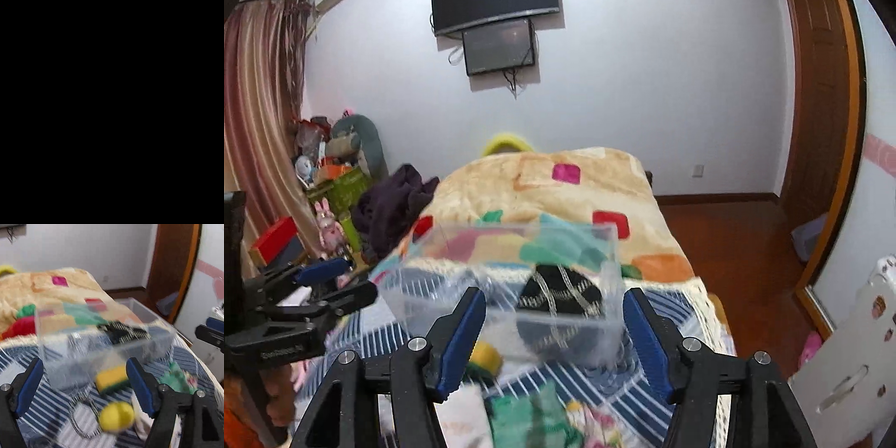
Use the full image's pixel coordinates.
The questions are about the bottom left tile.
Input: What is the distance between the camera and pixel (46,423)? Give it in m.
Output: 0.152m.
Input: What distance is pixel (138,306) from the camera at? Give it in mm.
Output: 350mm.
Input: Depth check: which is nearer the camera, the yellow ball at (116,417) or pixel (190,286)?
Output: The yellow ball at (116,417).
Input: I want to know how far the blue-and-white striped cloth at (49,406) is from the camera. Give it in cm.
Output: 17.3cm.
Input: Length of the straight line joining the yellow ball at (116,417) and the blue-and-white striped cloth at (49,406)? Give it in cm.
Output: 10.1cm.
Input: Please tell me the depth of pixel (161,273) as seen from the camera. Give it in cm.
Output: 192.7cm.
